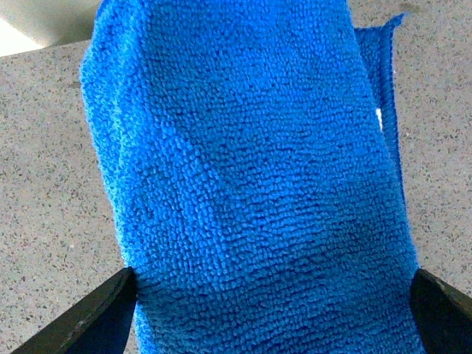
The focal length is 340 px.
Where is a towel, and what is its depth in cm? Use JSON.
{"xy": [256, 197], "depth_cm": 9.4}
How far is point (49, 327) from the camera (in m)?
0.072
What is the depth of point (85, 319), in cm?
7.5
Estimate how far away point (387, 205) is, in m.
0.107
